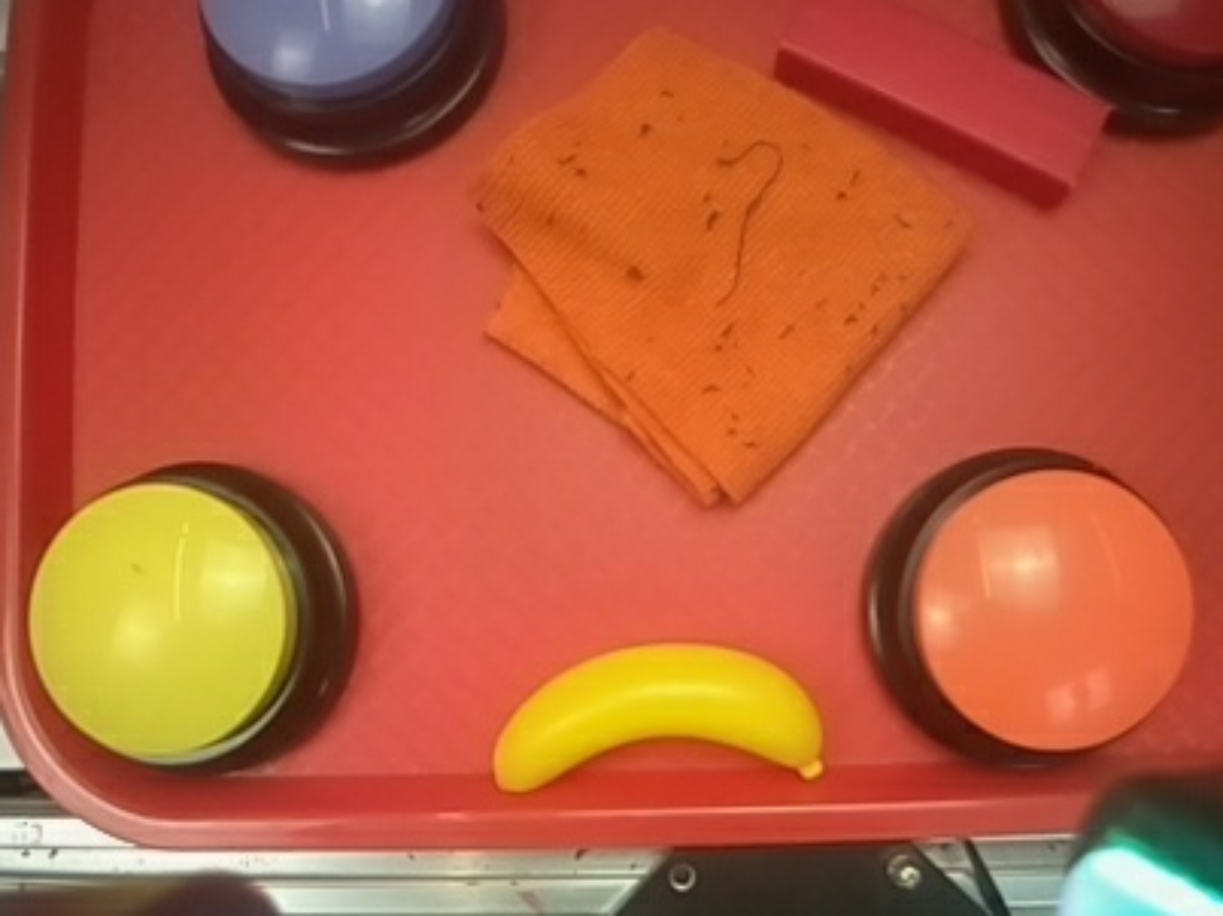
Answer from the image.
Query: Let's figure out how wide the orange cloth @ [723, 247] is.
Result: 0.110 m
